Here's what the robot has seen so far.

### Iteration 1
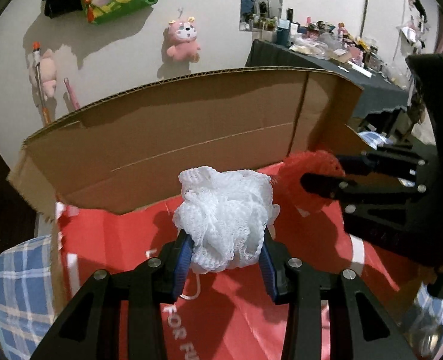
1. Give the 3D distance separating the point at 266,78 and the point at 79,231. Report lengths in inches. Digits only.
9.2
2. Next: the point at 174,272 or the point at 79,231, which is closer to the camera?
point at 174,272

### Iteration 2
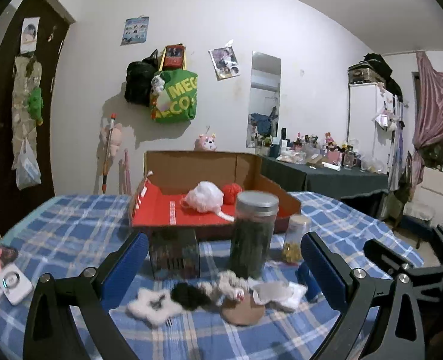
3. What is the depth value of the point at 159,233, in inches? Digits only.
9.6
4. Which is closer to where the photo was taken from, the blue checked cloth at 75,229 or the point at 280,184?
blue checked cloth at 75,229
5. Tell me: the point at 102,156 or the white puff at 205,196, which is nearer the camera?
white puff at 205,196
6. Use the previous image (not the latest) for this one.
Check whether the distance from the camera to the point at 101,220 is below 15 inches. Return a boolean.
true

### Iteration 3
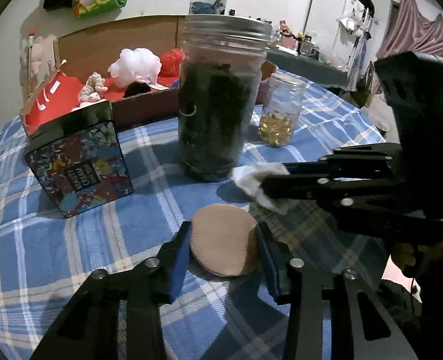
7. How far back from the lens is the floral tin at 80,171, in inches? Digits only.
3.8
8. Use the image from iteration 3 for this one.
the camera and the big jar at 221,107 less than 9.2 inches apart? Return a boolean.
true
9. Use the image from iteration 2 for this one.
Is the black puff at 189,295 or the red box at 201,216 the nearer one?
black puff
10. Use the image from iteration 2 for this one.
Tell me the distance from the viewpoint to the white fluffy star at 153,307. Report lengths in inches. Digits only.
7.1
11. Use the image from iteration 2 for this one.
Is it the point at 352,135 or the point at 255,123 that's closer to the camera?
point at 255,123
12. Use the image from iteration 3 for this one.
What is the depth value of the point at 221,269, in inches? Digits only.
3.9
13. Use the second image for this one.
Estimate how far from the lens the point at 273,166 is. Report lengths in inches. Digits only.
50.2
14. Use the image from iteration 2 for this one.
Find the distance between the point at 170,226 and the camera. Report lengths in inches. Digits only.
12.2
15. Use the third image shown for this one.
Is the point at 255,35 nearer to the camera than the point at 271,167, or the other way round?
point at 255,35
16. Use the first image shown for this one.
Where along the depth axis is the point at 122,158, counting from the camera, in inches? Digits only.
5.8
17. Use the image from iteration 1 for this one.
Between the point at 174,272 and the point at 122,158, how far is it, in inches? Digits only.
4.6
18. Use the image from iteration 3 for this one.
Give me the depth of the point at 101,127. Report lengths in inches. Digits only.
3.5
